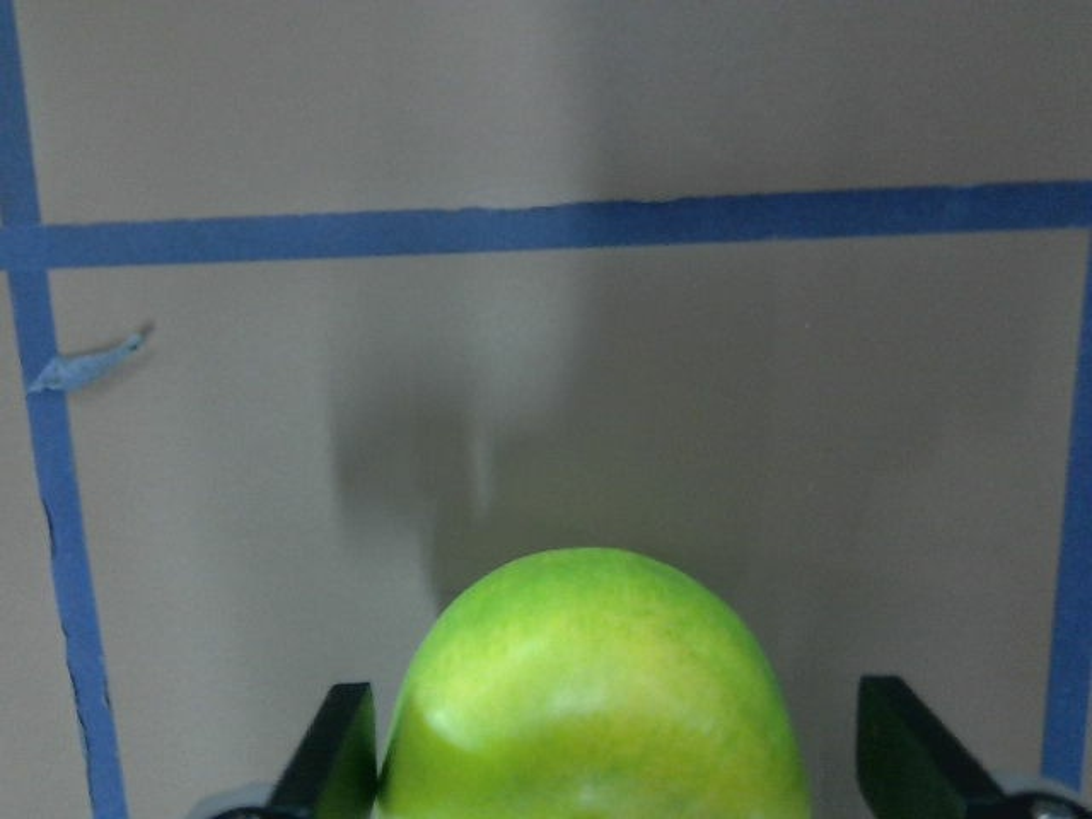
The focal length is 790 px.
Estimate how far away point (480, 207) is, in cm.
17.2
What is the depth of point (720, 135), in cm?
16.7
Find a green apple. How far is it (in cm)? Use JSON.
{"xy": [586, 686], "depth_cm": 14.2}
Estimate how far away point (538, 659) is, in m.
0.145
